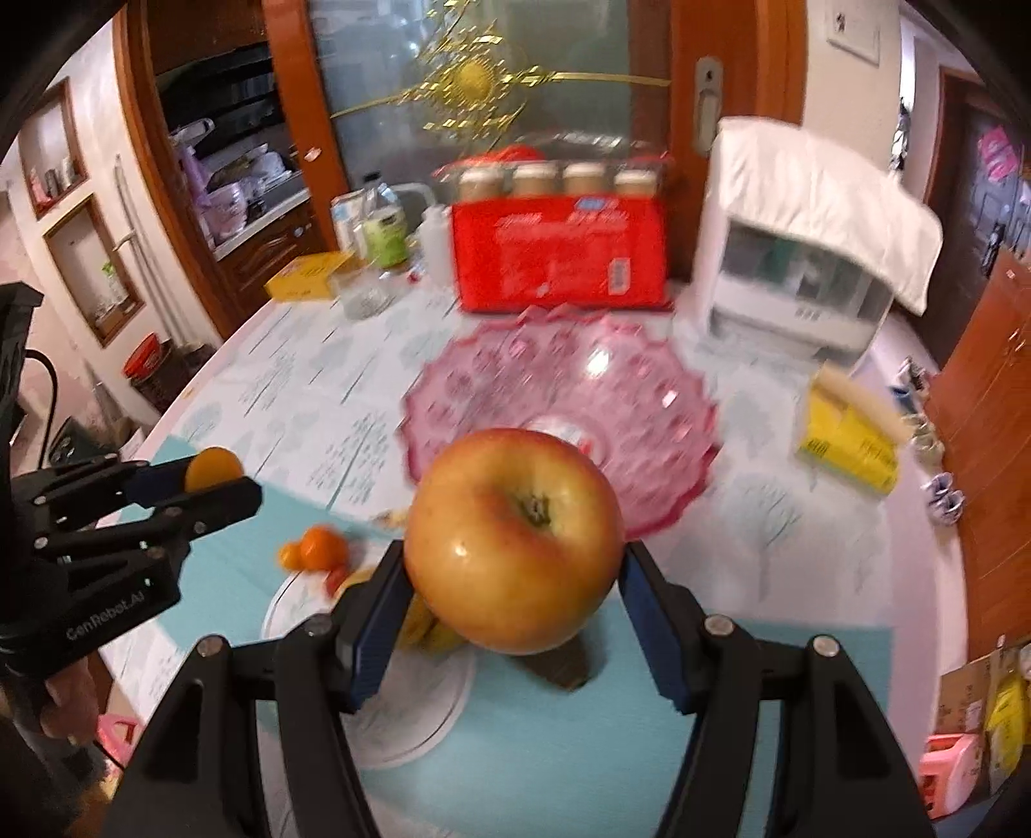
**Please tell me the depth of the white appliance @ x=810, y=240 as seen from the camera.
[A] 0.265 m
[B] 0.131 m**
[A] 0.265 m

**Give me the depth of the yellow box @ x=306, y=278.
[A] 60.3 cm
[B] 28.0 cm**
[A] 60.3 cm

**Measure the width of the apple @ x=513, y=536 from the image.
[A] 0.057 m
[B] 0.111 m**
[A] 0.057 m

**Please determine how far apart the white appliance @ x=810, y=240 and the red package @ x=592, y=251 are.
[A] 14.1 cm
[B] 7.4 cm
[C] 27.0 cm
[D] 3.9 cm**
[C] 27.0 cm

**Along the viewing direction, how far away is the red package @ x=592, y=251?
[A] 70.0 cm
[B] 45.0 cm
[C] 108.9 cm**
[B] 45.0 cm

